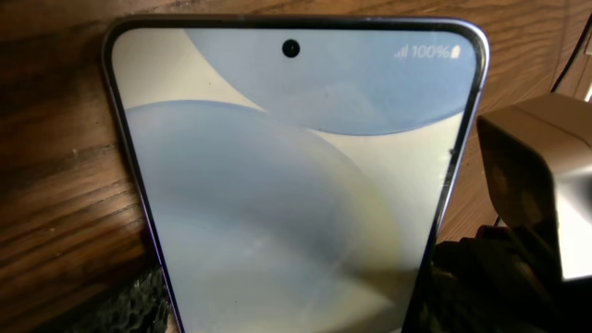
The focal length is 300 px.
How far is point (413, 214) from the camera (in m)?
0.079
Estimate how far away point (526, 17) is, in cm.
20.5
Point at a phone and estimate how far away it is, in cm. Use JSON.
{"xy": [294, 117], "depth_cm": 6.8}
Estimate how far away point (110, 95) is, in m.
0.071
